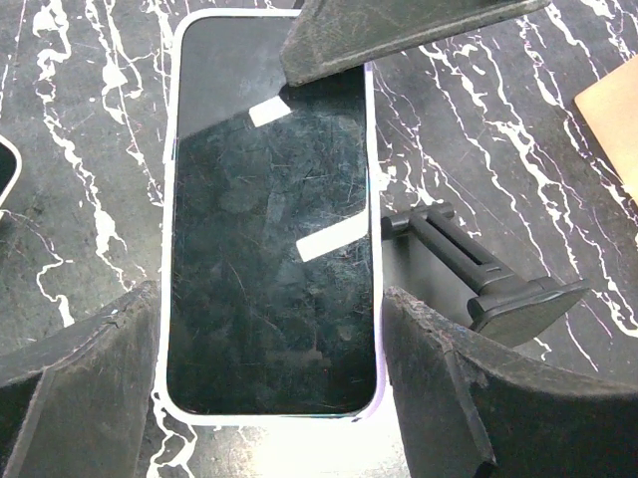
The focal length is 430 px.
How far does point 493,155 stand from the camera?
353mm

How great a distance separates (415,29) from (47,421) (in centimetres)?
14.1

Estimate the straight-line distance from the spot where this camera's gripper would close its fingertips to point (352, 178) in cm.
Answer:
4.9

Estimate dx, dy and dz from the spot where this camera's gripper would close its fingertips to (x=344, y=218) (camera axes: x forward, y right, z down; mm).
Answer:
(0, 25, -26)

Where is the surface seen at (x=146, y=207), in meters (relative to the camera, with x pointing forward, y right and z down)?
(0.267, -0.111, -0.020)

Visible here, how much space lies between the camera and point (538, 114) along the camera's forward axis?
1.239 feet

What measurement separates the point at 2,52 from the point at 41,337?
7.53 inches

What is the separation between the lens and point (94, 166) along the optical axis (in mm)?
264

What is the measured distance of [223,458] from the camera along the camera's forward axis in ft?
0.797

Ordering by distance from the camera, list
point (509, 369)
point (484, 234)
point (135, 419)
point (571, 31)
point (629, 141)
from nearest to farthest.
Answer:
point (509, 369) < point (135, 419) < point (484, 234) < point (629, 141) < point (571, 31)

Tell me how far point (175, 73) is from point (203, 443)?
20.0 centimetres

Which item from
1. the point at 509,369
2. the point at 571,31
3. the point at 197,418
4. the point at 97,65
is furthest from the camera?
the point at 571,31

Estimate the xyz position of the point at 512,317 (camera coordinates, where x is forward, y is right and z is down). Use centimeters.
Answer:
(21.5, 9.3, 3.8)

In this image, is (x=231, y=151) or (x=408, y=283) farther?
(x=408, y=283)

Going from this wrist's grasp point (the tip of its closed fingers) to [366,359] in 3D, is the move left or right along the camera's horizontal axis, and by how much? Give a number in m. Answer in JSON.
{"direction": "right", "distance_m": 0.031}

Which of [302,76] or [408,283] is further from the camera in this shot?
[408,283]

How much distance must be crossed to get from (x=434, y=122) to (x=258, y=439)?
26.1 centimetres

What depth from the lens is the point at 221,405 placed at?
13.6 centimetres

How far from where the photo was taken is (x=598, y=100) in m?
0.373

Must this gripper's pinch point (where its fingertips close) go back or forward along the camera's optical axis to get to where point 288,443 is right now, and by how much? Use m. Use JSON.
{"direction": "forward", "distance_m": 0.107}

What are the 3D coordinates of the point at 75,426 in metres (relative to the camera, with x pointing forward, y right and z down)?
(0.076, -0.046, 0.035)

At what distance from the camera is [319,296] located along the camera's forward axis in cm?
14.5

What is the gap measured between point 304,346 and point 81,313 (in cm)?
16.7

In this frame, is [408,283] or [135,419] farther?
[408,283]

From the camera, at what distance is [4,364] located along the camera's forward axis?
2.88 inches

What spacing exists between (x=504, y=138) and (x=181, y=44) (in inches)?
11.21

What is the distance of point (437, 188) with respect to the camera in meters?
0.330
